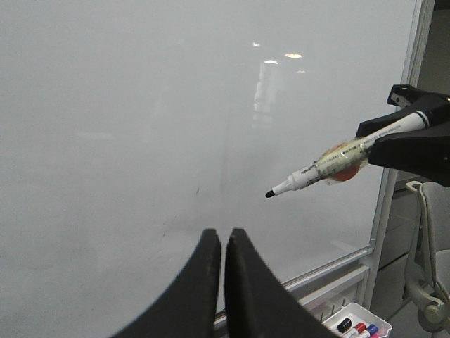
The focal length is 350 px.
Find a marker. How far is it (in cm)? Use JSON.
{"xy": [339, 160], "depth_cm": 26.5}
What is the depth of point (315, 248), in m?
0.567
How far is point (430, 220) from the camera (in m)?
1.102
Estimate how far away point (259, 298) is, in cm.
7.4
